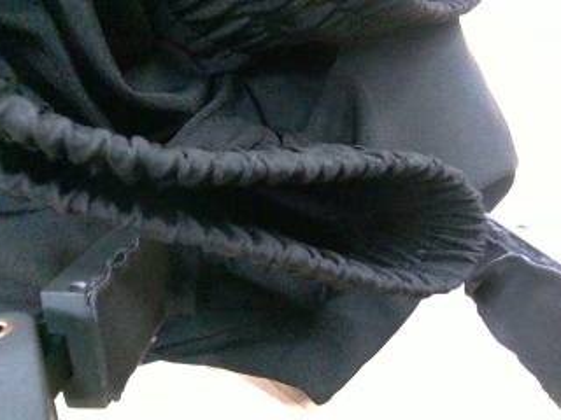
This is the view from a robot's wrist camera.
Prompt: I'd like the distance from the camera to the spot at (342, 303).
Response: Estimated at 98 mm.

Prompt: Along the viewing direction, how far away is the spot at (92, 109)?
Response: The camera is 82 mm from the spot at (92, 109).

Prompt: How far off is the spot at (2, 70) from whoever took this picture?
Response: Approximately 74 mm.

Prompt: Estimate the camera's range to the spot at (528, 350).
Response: Somewhere near 75 mm.

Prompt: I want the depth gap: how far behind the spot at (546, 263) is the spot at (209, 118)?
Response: Something like 22 mm.

